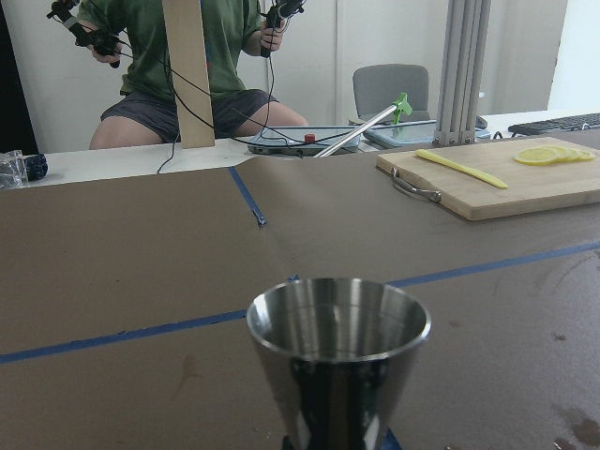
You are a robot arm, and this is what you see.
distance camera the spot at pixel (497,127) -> ~1.422 metres
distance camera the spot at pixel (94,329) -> ~0.315 metres
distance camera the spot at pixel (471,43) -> ~0.699 metres
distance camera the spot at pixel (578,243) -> ~0.416 metres
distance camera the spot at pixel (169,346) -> ~0.295 metres
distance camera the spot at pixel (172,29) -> ~1.129 metres
